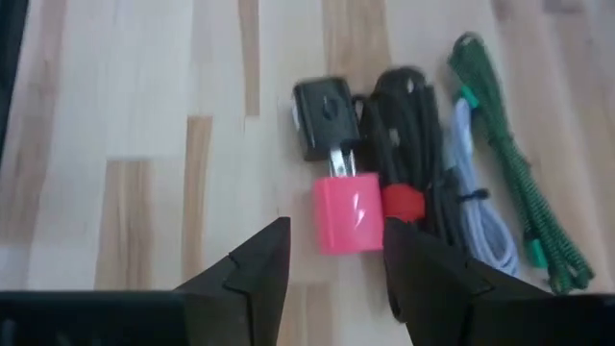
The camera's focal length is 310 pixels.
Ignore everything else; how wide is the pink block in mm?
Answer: About 34 millimetres
